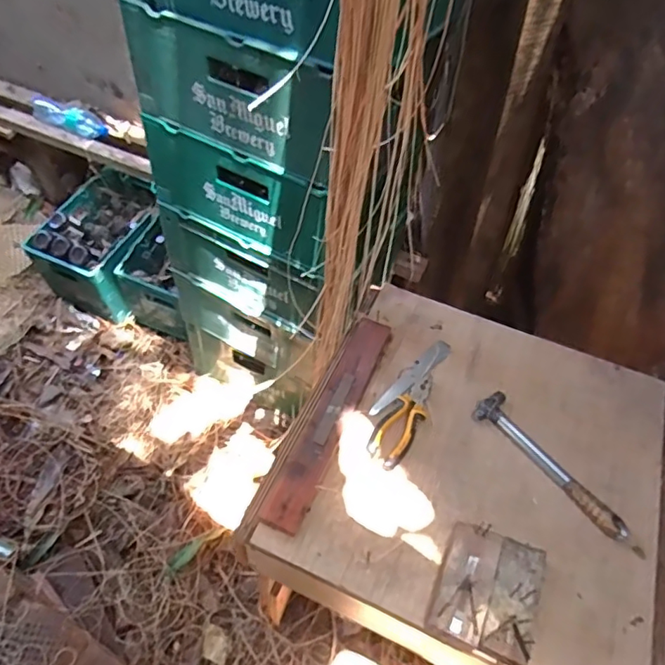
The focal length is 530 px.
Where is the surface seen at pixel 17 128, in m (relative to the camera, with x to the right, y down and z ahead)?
(-1.038, -0.672, 1.760)

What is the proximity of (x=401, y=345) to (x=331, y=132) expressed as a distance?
13.52 inches

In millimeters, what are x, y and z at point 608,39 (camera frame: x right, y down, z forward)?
(404, -430, 783)

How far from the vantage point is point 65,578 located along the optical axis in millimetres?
1243

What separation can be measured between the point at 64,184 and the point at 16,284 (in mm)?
459

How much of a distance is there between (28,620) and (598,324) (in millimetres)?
1221

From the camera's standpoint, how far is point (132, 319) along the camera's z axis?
5.543 feet

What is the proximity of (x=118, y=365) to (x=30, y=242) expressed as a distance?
44.0 cm

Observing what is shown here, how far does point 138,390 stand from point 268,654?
2.560ft

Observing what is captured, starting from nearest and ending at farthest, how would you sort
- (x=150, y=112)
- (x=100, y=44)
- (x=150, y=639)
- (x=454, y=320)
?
(x=454, y=320) < (x=150, y=112) < (x=150, y=639) < (x=100, y=44)

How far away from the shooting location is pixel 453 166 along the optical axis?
1146 millimetres

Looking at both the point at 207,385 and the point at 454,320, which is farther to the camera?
the point at 207,385

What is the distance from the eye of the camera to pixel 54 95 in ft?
5.93

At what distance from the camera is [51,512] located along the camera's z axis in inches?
53.08

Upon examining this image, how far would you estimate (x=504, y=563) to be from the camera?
616 mm

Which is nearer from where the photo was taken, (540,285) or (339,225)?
(339,225)

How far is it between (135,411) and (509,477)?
114.1 cm

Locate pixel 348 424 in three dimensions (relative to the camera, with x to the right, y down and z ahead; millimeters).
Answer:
(21, 125, 726)

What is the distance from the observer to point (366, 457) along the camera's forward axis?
709 millimetres

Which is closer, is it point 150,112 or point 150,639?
point 150,112

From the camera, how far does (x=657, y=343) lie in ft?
2.94

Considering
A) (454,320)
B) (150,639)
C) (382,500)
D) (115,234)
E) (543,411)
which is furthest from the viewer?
(115,234)

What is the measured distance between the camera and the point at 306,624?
1.21 metres
